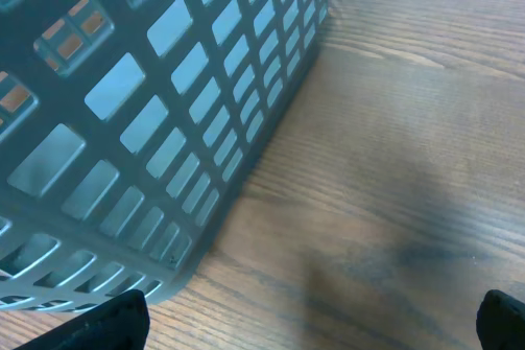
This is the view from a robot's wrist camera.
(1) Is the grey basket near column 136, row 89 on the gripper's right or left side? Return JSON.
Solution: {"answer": "left"}
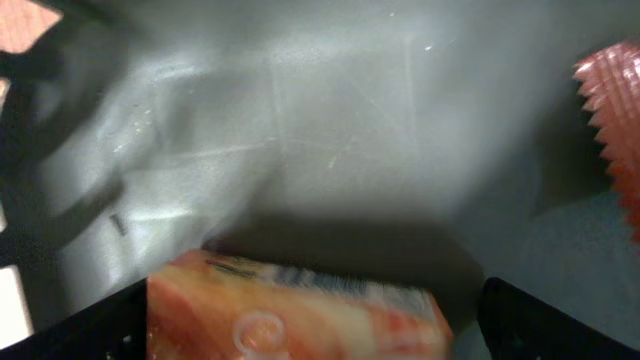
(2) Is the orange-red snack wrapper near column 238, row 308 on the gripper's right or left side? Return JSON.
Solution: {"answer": "left"}
